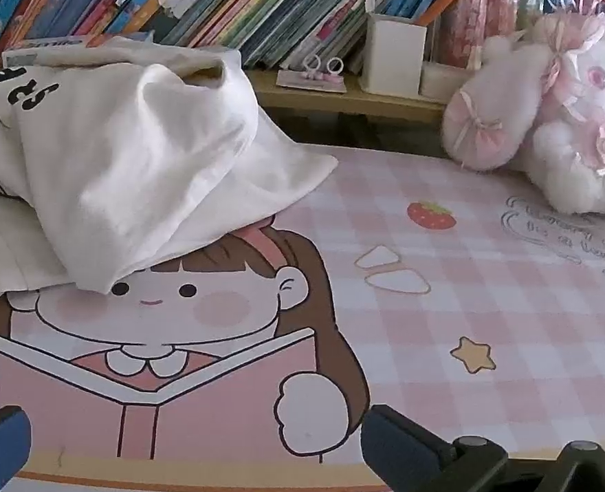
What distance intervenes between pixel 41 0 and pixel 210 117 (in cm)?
33.1

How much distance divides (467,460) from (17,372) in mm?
201

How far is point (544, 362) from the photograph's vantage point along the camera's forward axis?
257 mm

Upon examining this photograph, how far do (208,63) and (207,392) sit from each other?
0.175 m

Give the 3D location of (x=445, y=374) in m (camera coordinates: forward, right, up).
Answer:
(0.242, 0.072, -0.061)

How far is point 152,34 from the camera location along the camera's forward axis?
0.473 m

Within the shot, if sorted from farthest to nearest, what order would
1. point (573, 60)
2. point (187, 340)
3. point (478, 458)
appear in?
point (573, 60) → point (187, 340) → point (478, 458)

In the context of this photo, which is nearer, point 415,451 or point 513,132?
point 415,451

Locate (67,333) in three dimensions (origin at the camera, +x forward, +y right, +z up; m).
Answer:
(0.228, -0.113, -0.042)

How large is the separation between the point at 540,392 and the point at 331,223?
0.563 feet

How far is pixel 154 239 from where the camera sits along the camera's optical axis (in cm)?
24.1

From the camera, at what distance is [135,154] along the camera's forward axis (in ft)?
0.815

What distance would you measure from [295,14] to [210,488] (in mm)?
437

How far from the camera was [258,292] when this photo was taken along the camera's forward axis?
0.273 m

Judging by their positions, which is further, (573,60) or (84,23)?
(84,23)

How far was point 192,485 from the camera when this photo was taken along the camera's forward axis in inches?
6.88

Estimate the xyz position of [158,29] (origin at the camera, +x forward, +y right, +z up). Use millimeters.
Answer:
(481, -138, 225)

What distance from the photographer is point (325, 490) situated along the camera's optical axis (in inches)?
7.19

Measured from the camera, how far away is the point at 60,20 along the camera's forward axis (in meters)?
0.451

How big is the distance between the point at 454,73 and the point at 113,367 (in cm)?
40.7

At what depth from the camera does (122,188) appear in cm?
24.4

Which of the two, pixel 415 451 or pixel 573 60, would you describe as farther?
pixel 573 60

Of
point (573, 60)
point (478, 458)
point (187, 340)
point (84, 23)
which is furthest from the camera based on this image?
point (84, 23)
